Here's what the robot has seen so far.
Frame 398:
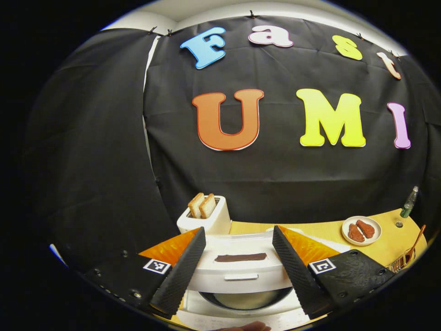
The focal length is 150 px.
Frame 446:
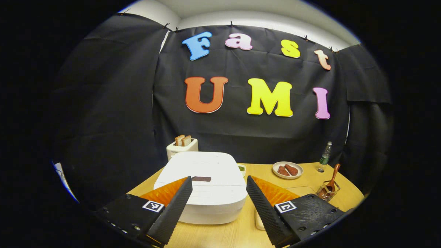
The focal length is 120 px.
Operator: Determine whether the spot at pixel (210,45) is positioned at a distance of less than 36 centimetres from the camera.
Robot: No.
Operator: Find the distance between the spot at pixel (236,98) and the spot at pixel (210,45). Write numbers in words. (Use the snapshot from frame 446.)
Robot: Fifty-eight centimetres.
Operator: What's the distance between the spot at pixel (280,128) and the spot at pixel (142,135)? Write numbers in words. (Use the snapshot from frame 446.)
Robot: One hundred centimetres.
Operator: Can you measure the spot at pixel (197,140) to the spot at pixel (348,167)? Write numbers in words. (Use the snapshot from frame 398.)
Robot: Seventy-two centimetres.
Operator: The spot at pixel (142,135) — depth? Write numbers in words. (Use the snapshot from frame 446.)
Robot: Seventy-one centimetres.
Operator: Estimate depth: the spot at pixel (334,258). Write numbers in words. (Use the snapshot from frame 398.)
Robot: Five centimetres.
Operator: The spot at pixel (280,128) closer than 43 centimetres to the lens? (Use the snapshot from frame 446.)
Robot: No.
